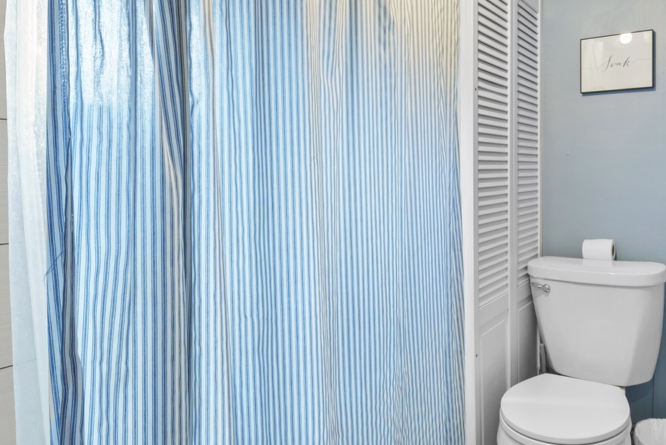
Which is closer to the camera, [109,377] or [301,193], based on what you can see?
[109,377]

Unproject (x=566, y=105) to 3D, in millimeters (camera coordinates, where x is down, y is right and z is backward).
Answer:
(-516, 1027, -2013)

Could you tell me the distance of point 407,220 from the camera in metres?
1.37

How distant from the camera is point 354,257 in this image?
1224 mm

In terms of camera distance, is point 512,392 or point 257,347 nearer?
point 257,347

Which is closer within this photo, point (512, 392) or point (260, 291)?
point (260, 291)

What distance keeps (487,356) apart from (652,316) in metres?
0.62

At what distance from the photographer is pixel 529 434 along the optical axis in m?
1.39

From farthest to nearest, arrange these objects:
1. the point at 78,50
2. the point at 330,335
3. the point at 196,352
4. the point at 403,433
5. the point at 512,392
1. the point at 512,392
2. the point at 403,433
3. the point at 330,335
4. the point at 196,352
5. the point at 78,50

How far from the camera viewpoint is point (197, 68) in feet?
2.89

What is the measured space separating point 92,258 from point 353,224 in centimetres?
58

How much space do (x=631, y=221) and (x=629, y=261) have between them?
17cm

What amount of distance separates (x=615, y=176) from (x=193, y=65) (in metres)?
1.73

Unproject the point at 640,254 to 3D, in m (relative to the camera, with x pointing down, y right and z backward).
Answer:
(0.14, 1.26, -1.84)

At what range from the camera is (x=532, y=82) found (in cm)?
203

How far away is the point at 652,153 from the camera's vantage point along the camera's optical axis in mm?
1785

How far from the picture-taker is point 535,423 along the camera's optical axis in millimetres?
1422

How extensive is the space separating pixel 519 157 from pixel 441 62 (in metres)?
0.69

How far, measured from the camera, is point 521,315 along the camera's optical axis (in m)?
1.94

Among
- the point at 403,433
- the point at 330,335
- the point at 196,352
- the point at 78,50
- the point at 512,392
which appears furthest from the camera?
the point at 512,392

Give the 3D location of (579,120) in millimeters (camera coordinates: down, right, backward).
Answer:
(-444, 1069, -1980)

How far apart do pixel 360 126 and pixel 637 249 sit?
1375 mm

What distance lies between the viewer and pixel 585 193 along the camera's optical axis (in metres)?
1.98
